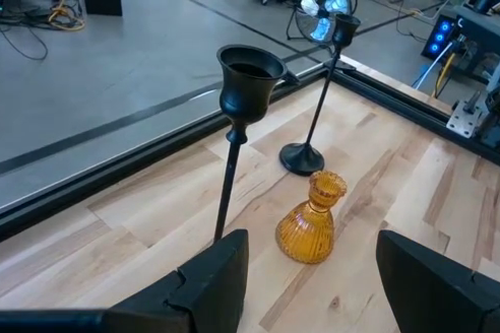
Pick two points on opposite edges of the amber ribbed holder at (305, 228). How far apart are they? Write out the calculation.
Physical span ≈ 10.1 cm
Edges: (291, 257), (343, 181)
Apparent span = √((343 - 291)² + (257 - 181)²) = 92 px
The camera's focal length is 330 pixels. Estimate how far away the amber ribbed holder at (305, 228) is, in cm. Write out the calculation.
Depth = focal length × physical span / apparent span = 330 × 10.1 / 92 = 36.2 cm
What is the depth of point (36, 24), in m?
2.310
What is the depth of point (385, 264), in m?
0.100
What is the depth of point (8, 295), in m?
0.268
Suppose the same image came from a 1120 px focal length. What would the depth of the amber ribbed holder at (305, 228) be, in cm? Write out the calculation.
Depth = focal length × physical span / apparent span = 1120 × 10.1 / 92 = 123.0 cm
